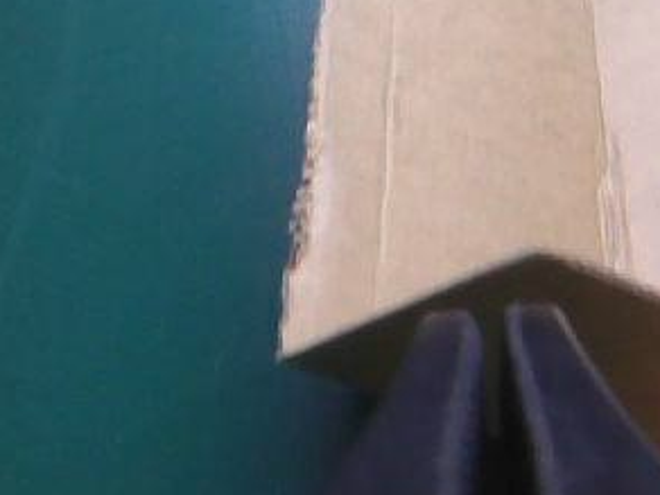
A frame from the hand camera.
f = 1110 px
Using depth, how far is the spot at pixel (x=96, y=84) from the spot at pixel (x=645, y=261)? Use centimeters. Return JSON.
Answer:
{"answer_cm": 19.3}
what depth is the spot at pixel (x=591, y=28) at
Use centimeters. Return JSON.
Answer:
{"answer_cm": 37.0}
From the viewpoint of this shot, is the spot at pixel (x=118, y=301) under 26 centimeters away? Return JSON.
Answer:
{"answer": false}
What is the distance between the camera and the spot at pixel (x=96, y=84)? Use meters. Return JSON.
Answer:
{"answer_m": 0.388}
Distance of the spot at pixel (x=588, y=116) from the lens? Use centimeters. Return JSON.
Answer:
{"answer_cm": 34.3}
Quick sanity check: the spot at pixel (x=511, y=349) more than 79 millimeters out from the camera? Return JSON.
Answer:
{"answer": true}
